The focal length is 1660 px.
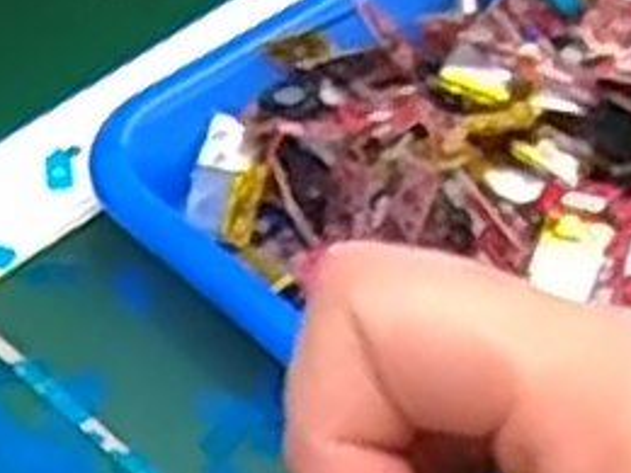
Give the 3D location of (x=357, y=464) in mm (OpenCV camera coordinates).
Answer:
(5, 29, 216)

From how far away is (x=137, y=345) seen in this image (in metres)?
0.417

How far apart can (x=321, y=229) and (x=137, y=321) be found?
0.052 m

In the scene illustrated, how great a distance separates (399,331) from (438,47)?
0.257 m

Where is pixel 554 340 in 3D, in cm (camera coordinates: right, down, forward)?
(2.9, 1.3, 21.1)

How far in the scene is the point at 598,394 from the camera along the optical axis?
207 millimetres

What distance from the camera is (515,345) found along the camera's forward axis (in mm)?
211

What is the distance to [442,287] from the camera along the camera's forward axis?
0.709 ft

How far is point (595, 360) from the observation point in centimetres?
21.0

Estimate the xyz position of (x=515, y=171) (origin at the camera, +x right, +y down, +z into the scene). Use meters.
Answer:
(0.050, -0.016, 0.430)

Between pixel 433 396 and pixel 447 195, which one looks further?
pixel 447 195

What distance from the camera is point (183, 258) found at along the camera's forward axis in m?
0.403

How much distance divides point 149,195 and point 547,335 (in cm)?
21.7

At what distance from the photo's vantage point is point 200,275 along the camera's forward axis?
0.400 m

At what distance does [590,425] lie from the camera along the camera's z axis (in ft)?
0.674

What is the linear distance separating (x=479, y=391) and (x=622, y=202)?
0.675 feet

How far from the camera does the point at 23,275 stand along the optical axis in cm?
43.0
